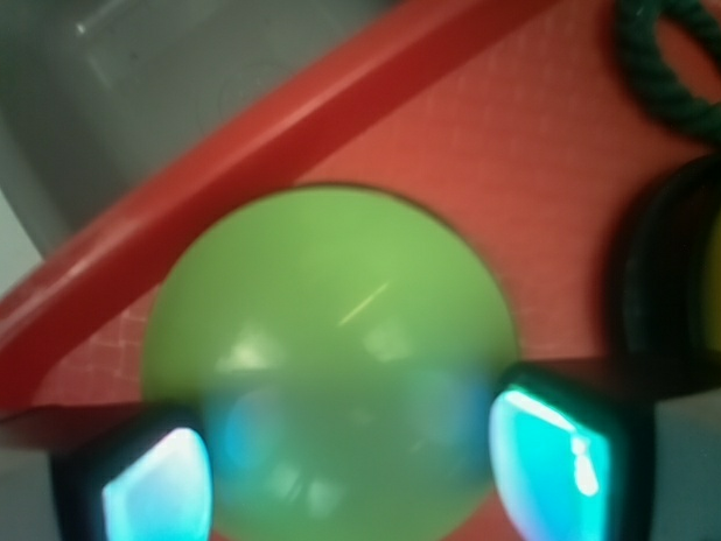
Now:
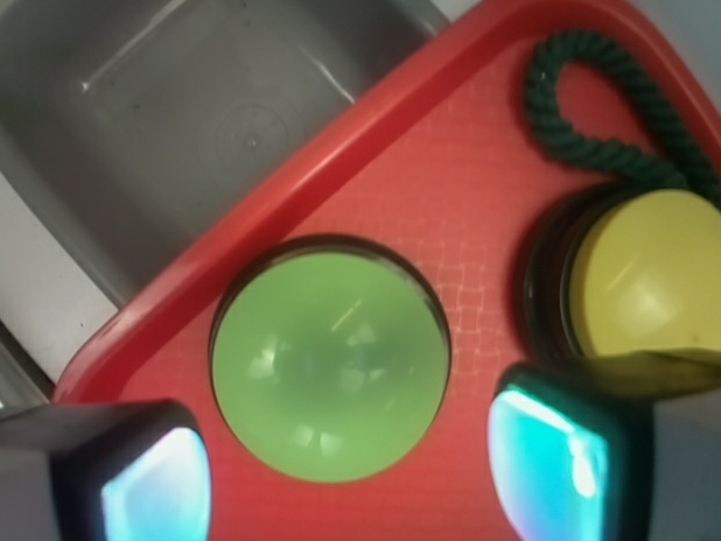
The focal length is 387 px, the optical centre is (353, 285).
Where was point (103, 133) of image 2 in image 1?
[91, 81]
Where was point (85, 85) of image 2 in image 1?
[81, 28]
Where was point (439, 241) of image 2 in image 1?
[500, 213]
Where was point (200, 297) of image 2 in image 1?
[156, 261]
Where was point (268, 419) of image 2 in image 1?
[225, 449]
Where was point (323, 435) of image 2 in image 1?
[313, 485]
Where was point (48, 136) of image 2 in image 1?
[23, 72]
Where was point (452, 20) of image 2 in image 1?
out of view
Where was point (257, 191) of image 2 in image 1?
[250, 112]
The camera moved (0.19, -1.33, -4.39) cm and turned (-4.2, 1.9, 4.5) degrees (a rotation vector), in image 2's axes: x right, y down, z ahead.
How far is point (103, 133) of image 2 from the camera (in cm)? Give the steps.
Same point in image 1: (91, 81)
Lens distortion: too large to triangulate
Depth ~ 19.8 cm
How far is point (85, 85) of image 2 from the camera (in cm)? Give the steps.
Same point in image 1: (81, 28)
Lens distortion: too large to triangulate
Depth ~ 19.6 cm
